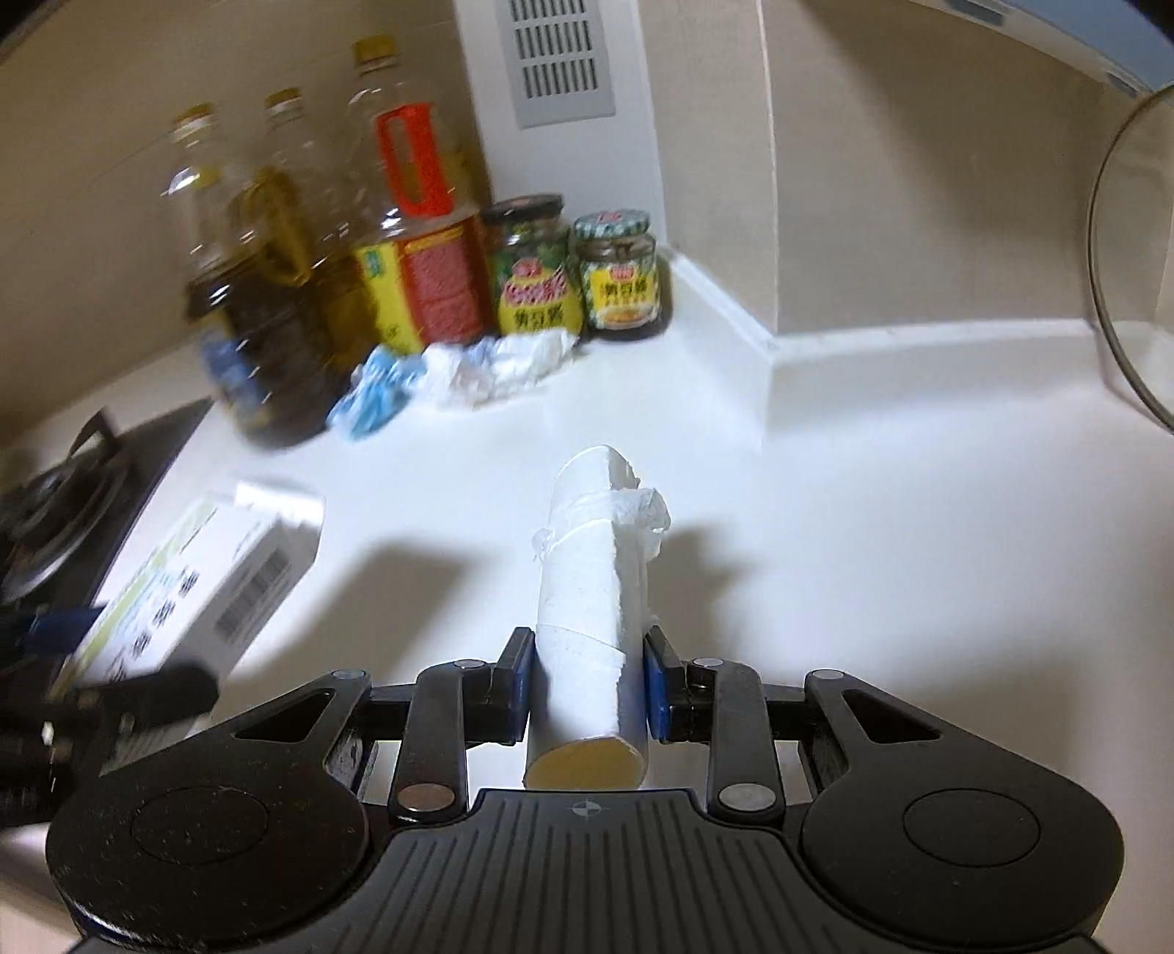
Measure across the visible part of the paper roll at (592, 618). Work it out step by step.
Actual span ≈ 2.5 cm
Opposite edges: (538, 614), (648, 624)
Span in pixels = √((648 - 538)² + (624 - 614)²) = 110 px
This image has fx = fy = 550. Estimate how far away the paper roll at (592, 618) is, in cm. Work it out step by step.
Distance = focal length · actual span / span in pixels = 550 · 2.5 / 110 = 12.5 cm
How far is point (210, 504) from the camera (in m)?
0.181
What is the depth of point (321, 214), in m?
0.374
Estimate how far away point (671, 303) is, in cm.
42.6
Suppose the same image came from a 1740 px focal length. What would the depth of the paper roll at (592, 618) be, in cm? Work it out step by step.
Distance = focal length · actual span / span in pixels = 1740 · 2.5 / 110 = 39.5 cm
